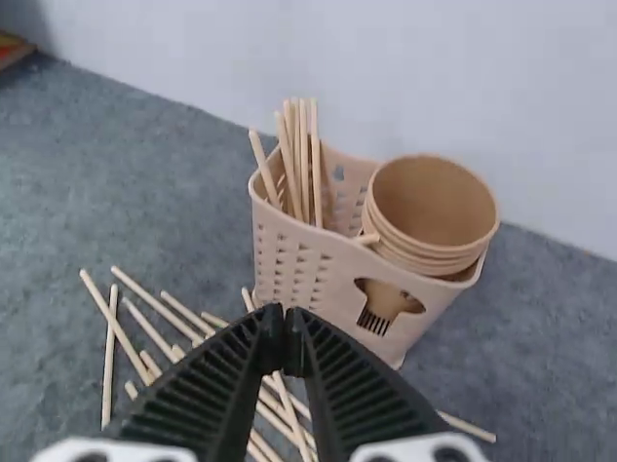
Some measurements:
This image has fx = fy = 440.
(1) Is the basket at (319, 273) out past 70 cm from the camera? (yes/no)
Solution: No
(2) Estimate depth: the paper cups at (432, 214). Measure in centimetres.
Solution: The distance between the lens and the paper cups at (432, 214) is 30.4 cm.
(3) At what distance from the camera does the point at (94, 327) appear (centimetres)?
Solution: The point at (94, 327) appears at a camera distance of 36.6 cm.
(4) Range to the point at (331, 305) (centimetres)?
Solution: In this image, the depth of the point at (331, 305) is roughly 32.6 cm.
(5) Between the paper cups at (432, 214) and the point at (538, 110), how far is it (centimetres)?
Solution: Taking depth into account, the point at (538, 110) and the paper cups at (432, 214) are 16.4 cm apart.
